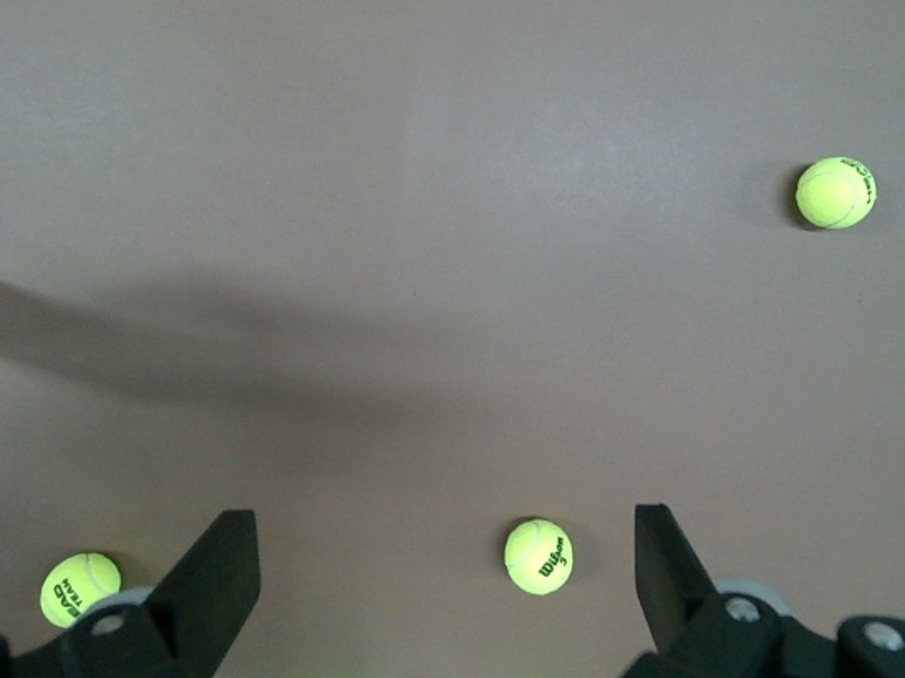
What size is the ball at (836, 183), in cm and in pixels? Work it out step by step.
Physical size ~ 6.4 cm
Opposite edges: (836, 158), (836, 227)
Apparent size = 227 - 158 = 69 px
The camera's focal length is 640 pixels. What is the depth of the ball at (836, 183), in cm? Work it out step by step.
Depth = focal length * physical size / apparent size = 640 * 6.4 / 69 = 59.4 cm
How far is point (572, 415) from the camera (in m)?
0.66
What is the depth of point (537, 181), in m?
0.64
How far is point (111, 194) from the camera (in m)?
0.64
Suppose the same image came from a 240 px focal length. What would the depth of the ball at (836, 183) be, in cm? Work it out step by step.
Depth = focal length * physical size / apparent size = 240 * 6.4 / 69 = 22.3 cm
